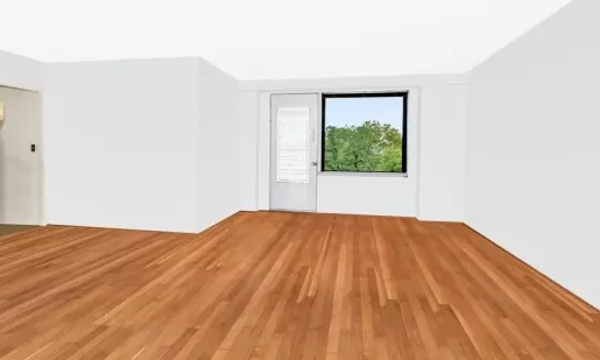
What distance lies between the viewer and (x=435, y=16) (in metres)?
4.21

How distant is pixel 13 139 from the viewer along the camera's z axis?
236 inches

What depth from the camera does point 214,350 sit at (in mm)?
2452

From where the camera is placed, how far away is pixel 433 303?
341 cm

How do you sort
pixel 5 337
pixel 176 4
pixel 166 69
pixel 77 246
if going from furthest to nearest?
pixel 166 69, pixel 77 246, pixel 176 4, pixel 5 337

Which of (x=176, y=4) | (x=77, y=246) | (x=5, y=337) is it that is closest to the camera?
(x=5, y=337)

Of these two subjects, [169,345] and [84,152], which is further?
[84,152]

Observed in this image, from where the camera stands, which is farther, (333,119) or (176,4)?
(333,119)

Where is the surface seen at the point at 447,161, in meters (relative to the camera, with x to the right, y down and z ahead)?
(2.63, -0.36, 7.55)

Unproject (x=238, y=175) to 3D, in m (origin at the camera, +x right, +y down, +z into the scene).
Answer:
(-1.30, -0.11, 8.14)

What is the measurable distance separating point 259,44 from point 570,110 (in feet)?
11.1

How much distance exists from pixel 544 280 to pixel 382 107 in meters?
4.79

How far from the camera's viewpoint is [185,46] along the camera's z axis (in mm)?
5032

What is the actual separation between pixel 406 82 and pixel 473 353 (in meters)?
5.64

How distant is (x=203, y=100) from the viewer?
595cm

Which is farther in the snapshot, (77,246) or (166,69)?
(166,69)

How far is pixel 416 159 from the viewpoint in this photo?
25.7 feet

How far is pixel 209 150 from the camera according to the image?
6.30 metres

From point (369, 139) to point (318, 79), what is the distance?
170cm

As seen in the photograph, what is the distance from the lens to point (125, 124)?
5.87 metres

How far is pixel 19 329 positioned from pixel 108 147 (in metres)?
3.87

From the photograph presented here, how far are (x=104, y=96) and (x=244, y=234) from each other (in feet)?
10.1

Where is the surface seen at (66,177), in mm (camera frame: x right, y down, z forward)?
(-3769, -36, 6068)
